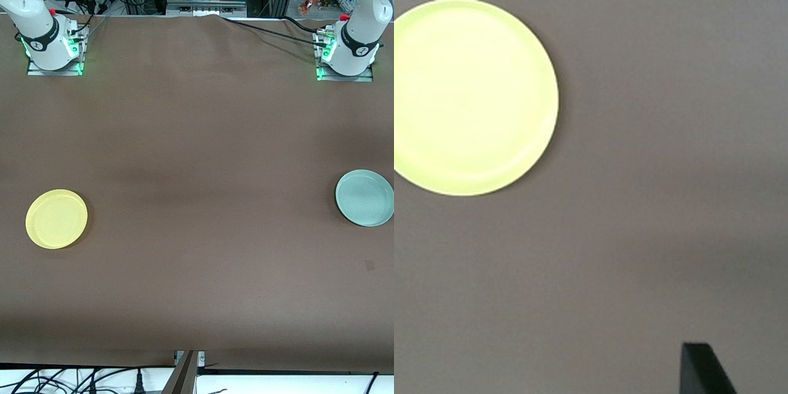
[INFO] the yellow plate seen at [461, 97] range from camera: 53.1 centimetres
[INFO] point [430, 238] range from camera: 56.9 centimetres
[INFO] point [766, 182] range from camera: 56.9 centimetres
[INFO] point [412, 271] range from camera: 57.7 centimetres
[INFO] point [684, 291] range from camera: 59.4 centimetres
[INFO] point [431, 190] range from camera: 55.6 centimetres
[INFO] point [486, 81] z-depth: 52.8 centimetres
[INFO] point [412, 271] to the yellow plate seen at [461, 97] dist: 18.5 centimetres
